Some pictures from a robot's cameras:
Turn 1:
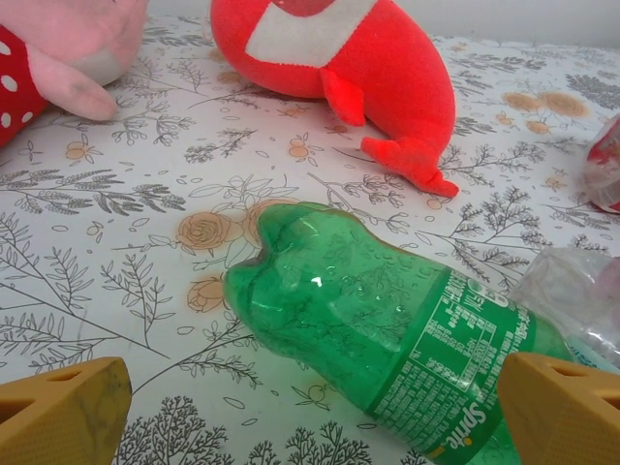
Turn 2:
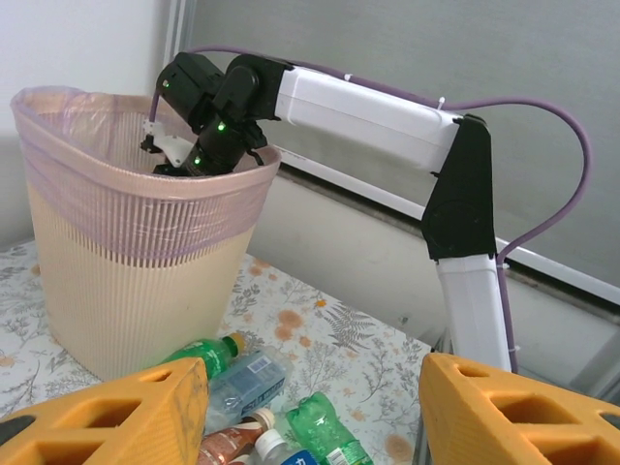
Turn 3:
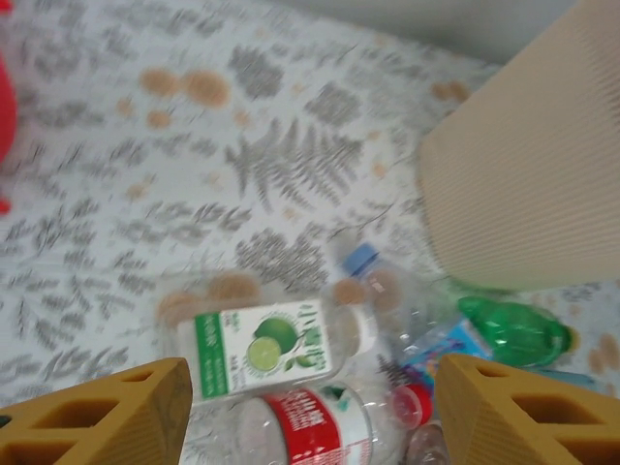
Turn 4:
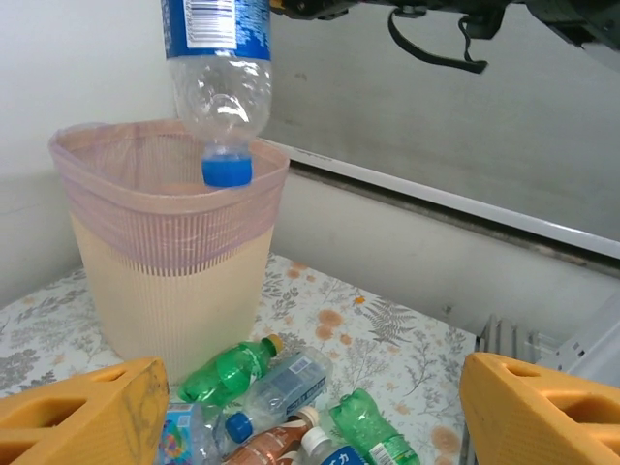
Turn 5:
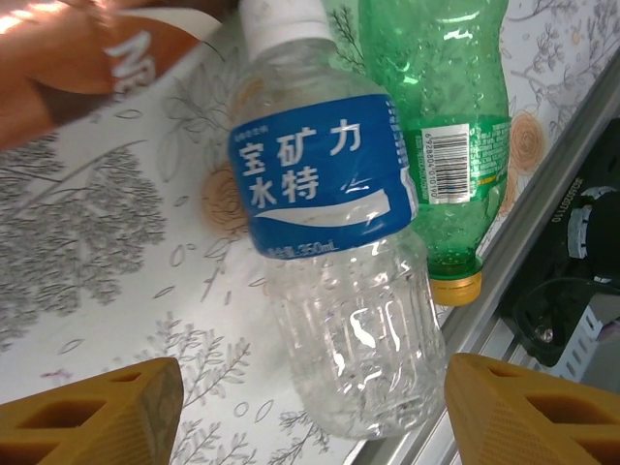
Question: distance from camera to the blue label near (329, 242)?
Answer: Around 0.119 m

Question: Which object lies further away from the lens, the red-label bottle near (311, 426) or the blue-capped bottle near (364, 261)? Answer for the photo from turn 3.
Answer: The blue-capped bottle

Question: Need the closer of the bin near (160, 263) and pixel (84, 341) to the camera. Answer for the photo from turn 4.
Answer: The bin near (160, 263)

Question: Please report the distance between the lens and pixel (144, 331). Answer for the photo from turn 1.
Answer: Around 0.166 m

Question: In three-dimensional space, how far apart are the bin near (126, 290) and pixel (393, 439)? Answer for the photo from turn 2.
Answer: Around 0.405 m

